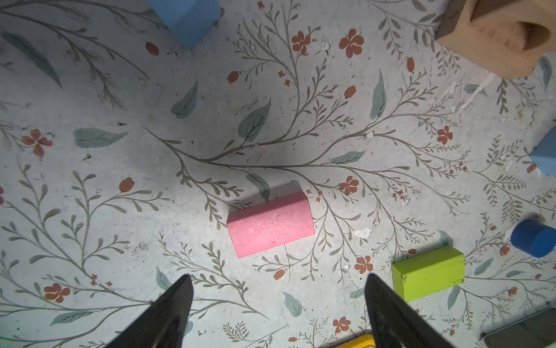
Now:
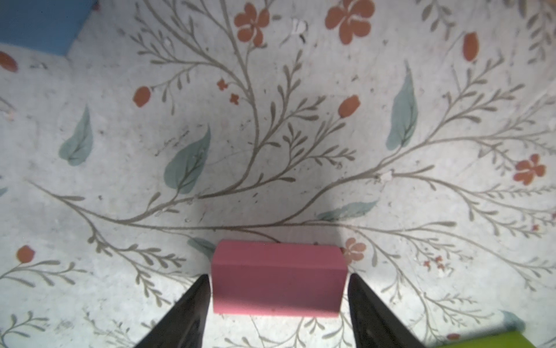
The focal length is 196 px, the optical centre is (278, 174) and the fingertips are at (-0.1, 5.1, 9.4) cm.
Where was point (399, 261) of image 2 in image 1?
[378, 193]
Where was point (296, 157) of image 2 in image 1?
[320, 120]
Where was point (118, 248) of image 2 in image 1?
[197, 181]
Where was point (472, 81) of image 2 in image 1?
[412, 82]
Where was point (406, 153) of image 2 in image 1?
[380, 121]
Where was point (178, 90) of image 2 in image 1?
[255, 75]
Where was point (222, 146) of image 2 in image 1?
[277, 111]
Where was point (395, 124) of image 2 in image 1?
[374, 104]
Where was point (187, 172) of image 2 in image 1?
[253, 127]
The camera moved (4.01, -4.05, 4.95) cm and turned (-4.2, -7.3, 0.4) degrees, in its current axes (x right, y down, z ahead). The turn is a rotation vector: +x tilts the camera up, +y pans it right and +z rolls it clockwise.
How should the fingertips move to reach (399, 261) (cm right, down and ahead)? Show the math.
Same point in image 1: (378, 193)
Lens distortion: small
Without the rotation = (378, 193) rotated by (4.2, 7.3, -0.4) degrees = (411, 179)
Parallax in y = 179 − 261 = -82 px
Pixels from centre = 179 − 174 = 5 px
Depth = (focal length × move down − pixels from centre × move ahead) / parallax = (196 × (-4.05) − 5 × 4.95) / (-82) = (-793.8 − 24.75) / (-82) = -818.55 / (-82) = 10.0 cm
Right of the camera ≈ 6.2 cm
Down from the camera ≈ 4.2 cm
Offset = (right, down, depth) − fingertips = (6.2, 4.2, 10.0) − (-0.1, 5.1, 9.4) = (6.3, -0.9, 0.6) cm
Between the fingers? no
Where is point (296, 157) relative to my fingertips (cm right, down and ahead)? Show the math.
Same point in image 1: (320, 120)
Lens distortion: small, but non-square pixels can throw off triangulation
Depth ≈ 8.6 cm
Right of the camera = (x − centre x) × depth / focal length = (296 − 278) × 8.6 / 196 = 0.8 cm
Down from the camera = (y − centre y) × depth / focal length = (157 − 174) × 8.6 / 196 = -0.7 cm
Offset = (right, down, depth) − fingertips = (0.8, -0.7, 8.6) − (-0.1, 5.1, 9.4) = (0.9, -5.8, -0.8) cm
Between the fingers? no
